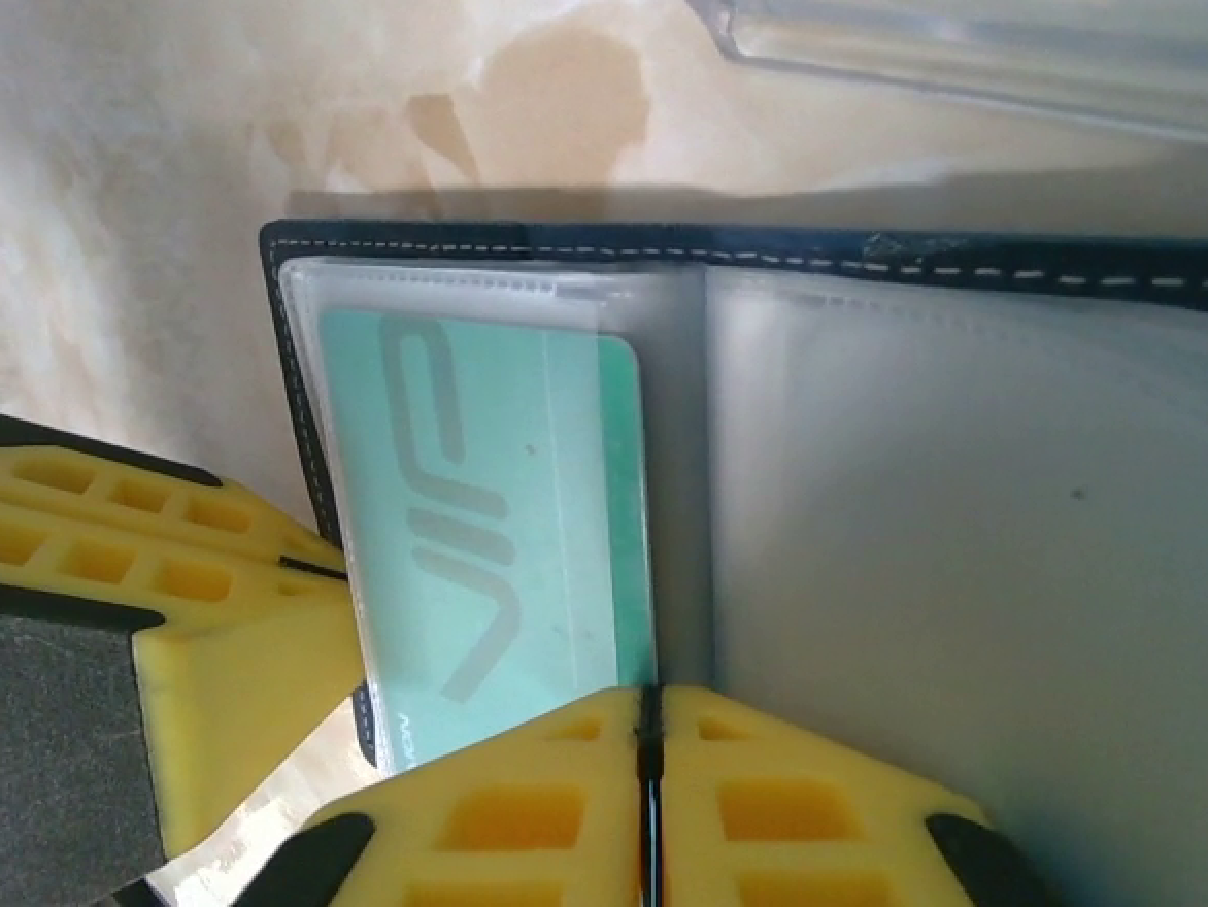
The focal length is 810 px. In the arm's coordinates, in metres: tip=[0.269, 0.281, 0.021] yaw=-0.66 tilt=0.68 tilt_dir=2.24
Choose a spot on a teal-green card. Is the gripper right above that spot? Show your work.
Teal-green card: at (491, 438)
Where the gripper would land: (704, 686)
Gap right in the image ~ -0.022 m
Gap up in the image ~ 0.031 m
Image right, in the arm's axes = (cos(yaw), sin(yaw)) = (cos(-0.66), sin(-0.66)) = (0.790, -0.613)
Image up, in the arm's axes = (-sin(yaw), cos(yaw)) = (0.613, 0.790)
Move = gap right * image right + gap up * image up = -0.022 * (0.790, -0.613) + 0.031 * (0.613, 0.790) = (0.002, 0.038) m
Goal = tip + move = (0.269, 0.281) + (0.002, 0.038) = (0.271, 0.319) m
Length of the move = sqrt(0.002**2 + 0.038**2) = 0.038 m
Lined up (within 0.02 m)? 0.038 >= 0.02, so no
